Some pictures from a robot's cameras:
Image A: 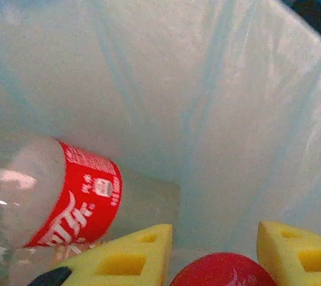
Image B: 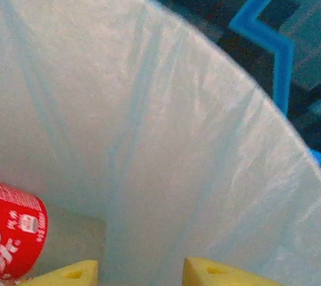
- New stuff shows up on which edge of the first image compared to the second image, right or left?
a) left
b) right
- a
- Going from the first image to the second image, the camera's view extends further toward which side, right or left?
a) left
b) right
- b
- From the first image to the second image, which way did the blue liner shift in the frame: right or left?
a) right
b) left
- b
